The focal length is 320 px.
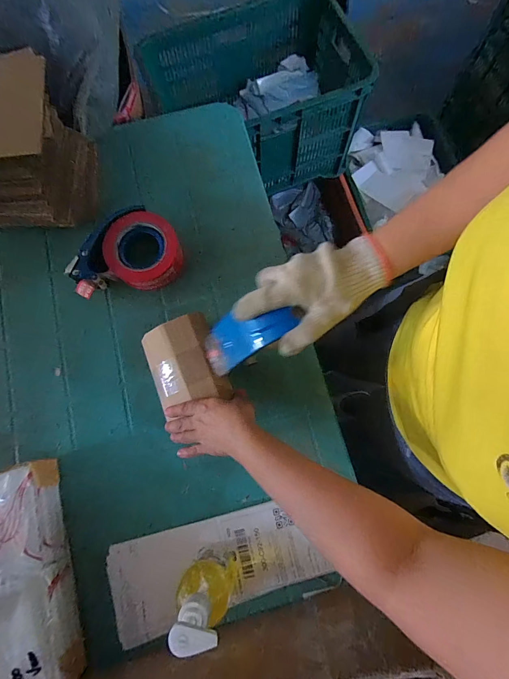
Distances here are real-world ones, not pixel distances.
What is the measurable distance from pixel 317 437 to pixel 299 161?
2.462 ft

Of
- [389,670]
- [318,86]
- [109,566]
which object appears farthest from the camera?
[318,86]

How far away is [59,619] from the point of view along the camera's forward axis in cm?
37.7

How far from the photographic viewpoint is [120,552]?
0.443 metres

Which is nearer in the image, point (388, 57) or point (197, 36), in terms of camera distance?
point (197, 36)

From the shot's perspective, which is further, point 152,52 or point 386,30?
point 386,30

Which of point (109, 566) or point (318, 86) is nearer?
point (109, 566)

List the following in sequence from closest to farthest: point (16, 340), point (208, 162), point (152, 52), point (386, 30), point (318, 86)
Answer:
point (16, 340), point (208, 162), point (152, 52), point (318, 86), point (386, 30)

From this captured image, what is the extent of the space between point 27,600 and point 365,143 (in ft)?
4.389

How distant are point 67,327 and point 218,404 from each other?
1.009 ft

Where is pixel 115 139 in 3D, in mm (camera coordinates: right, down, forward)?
(-250, -359, 574)

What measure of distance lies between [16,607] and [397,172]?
49.87 inches

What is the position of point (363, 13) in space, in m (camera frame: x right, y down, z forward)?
(0.442, -1.317, 1.293)

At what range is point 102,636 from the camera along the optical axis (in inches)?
15.90

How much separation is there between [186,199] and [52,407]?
403 mm

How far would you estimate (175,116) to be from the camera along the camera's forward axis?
0.608 m

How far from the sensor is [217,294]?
529mm

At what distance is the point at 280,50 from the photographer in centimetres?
86.7

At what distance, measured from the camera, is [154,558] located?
1.436ft

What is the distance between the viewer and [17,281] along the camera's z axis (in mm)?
528

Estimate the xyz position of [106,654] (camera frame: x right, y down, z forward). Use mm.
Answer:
(-183, 390, 396)

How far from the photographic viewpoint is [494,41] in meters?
0.933

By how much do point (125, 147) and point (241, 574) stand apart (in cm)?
70.4
